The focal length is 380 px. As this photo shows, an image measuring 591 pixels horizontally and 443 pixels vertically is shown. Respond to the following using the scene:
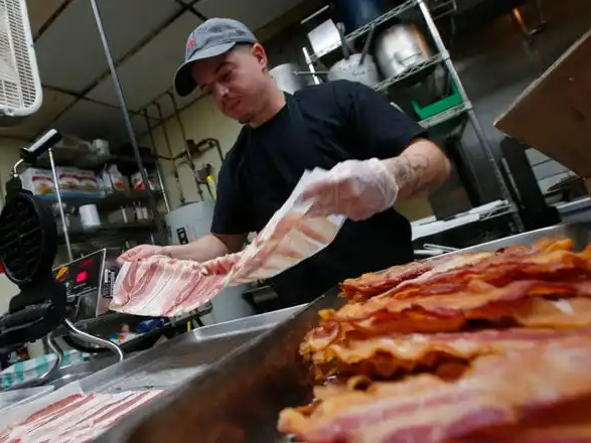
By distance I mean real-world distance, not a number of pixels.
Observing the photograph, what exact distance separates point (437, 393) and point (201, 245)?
46.9 inches

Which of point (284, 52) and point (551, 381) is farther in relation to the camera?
point (284, 52)

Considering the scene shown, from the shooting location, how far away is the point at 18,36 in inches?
41.1

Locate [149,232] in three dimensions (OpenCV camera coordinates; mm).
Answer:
(-1405, 101, 3635)

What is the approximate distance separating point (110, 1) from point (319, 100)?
5.78 ft

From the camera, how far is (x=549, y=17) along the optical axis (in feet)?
7.57

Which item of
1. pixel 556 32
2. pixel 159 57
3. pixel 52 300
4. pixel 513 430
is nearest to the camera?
pixel 513 430

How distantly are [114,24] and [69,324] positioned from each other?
2.17 meters

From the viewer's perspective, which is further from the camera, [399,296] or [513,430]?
[399,296]

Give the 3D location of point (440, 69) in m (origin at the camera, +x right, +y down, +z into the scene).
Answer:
(0.81, -0.85, 2.17)

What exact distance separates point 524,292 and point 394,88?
2.17 metres

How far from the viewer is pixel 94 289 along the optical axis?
1234mm

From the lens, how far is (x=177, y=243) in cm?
304

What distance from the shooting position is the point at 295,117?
1288 mm

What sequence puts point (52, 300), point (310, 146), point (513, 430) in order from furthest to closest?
point (310, 146) > point (52, 300) > point (513, 430)

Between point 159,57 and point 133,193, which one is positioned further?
point 133,193

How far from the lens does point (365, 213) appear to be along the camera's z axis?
78 cm

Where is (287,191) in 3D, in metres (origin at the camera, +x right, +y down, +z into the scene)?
(-0.03, -0.10, 1.29)

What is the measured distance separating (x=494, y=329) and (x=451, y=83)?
6.89ft

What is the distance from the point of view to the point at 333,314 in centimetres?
58

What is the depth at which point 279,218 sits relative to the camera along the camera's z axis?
0.70 meters

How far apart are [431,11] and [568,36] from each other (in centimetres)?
81

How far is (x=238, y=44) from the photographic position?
122 centimetres
